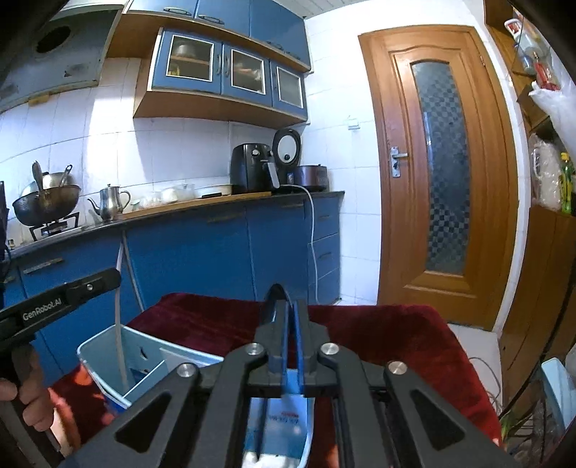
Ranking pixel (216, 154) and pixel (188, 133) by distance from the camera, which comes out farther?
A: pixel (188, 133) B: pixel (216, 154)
B: pixel (216, 154)
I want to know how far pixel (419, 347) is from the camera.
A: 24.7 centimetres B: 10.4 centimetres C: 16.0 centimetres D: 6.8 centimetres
A: 24.7 centimetres
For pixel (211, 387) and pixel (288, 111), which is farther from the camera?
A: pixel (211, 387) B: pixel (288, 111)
B: pixel (288, 111)
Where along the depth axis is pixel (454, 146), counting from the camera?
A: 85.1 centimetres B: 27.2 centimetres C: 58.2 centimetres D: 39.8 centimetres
A: 85.1 centimetres
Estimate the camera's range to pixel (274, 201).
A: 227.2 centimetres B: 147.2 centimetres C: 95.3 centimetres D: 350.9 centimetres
C: 95.3 centimetres
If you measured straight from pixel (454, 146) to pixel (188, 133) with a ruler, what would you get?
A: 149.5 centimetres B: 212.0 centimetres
A: 149.5 centimetres
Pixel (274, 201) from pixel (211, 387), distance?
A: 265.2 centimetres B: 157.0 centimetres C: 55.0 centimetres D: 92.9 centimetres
D: 92.9 centimetres
